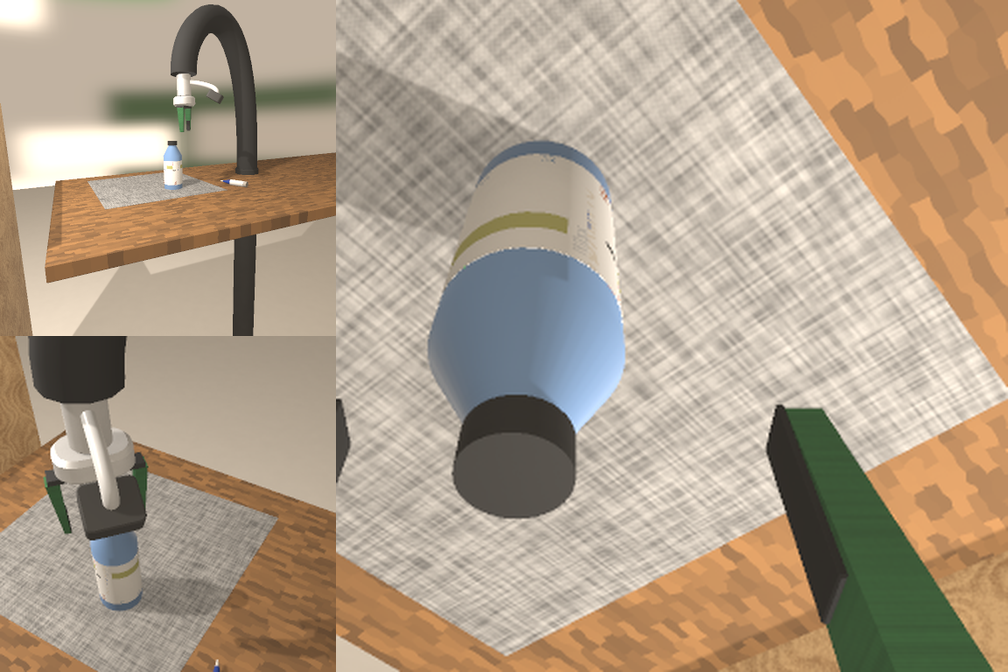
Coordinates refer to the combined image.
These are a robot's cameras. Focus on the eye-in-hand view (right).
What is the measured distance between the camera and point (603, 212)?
0.813 feet

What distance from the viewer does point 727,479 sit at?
400 millimetres

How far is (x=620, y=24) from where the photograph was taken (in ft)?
0.799

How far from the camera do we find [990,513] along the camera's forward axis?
1.445 ft

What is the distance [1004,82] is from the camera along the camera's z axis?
27.8 cm

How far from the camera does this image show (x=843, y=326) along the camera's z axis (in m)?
0.343

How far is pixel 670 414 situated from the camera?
36.5 centimetres

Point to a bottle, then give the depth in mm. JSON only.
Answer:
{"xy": [528, 328], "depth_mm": 177}

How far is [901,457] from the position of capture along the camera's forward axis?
1.325 feet
